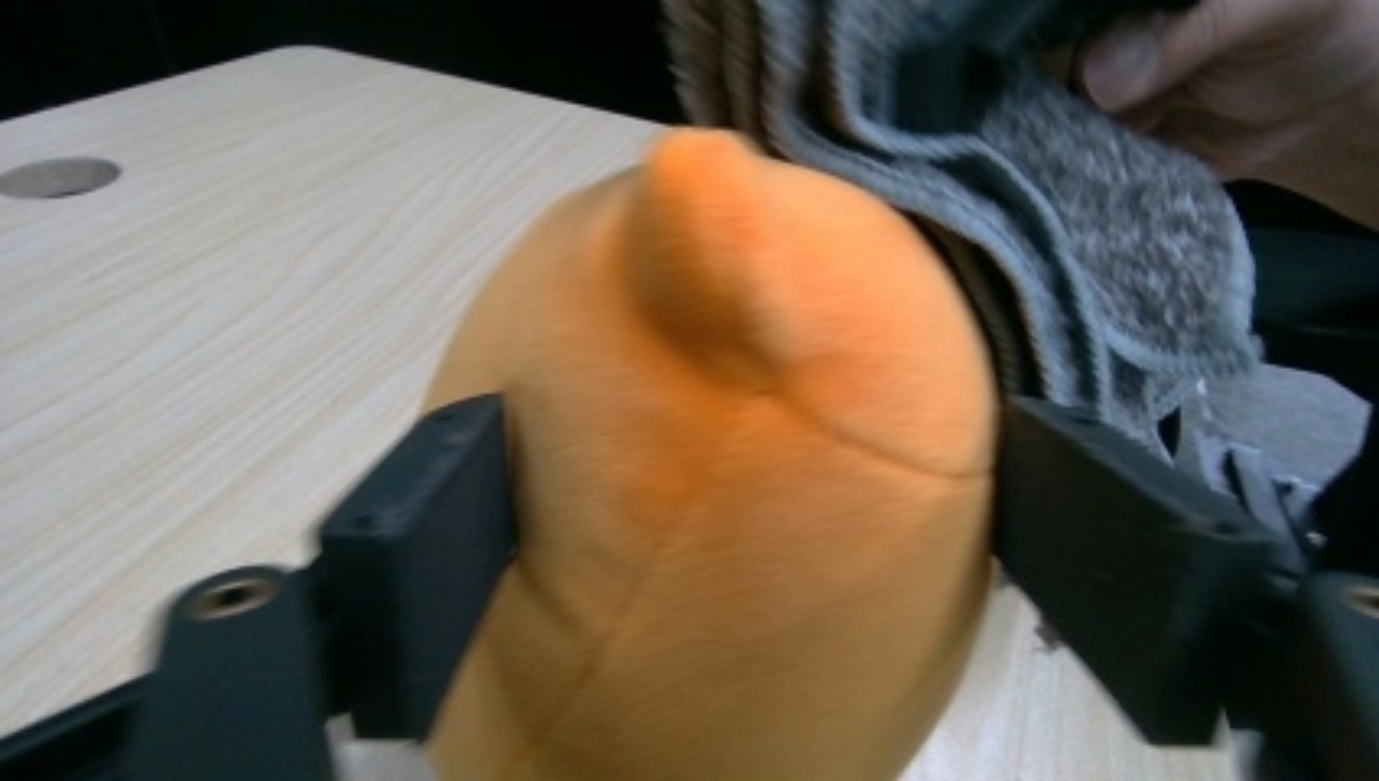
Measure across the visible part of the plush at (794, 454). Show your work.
True span ≈ 6.1 cm
Opposite edges: (511, 451), (992, 457)
Span in pixels = sqrt((992 - 511)^2 + (457 - 451)^2) = 481 px
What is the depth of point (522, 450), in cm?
8.9
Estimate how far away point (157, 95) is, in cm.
43.8
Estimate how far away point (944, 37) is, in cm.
10.6
